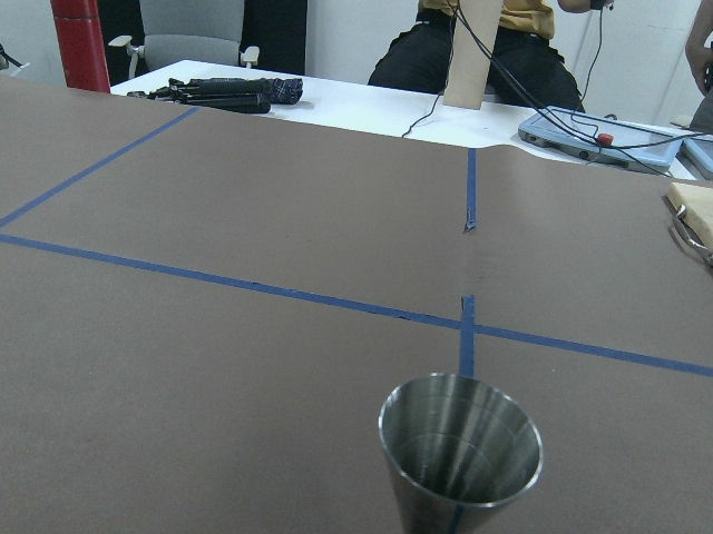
Hey, which is nearer the camera, the spot at pixel (643, 505) or the spot at pixel (419, 72)?
Between the spot at pixel (643, 505) and the spot at pixel (419, 72), the one more in the foreground is the spot at pixel (643, 505).
Which would the camera see as farther away: the spot at pixel (530, 205) or the spot at pixel (199, 35)?
Of the spot at pixel (530, 205) and the spot at pixel (199, 35), the more remote from the camera is the spot at pixel (199, 35).
i need the depth for the spot at pixel (674, 462)
Answer in mm.
The camera is separated from the spot at pixel (674, 462) by 296 mm.
Give the depth of the spot at pixel (96, 18) relative to the camera. Answer in mm.
The distance between the lens and the spot at pixel (96, 18) is 800 mm.
Could you estimate how far the spot at pixel (383, 378) is from the camera? Answer in mm.
Measured from the camera, the spot at pixel (383, 378) is 332 mm away.
How far apart, point to point, are the spot at pixel (199, 35) and the spot at pixel (383, 378)? Answer in mm.
The estimated distance from the spot at pixel (383, 378) to the spot at pixel (199, 35) is 2338 mm.
How far is the spot at pixel (96, 18) located from the spot at pixel (530, 205)? Answer in mm.
The spot at pixel (96, 18) and the spot at pixel (530, 205) sit about 714 mm from each other.
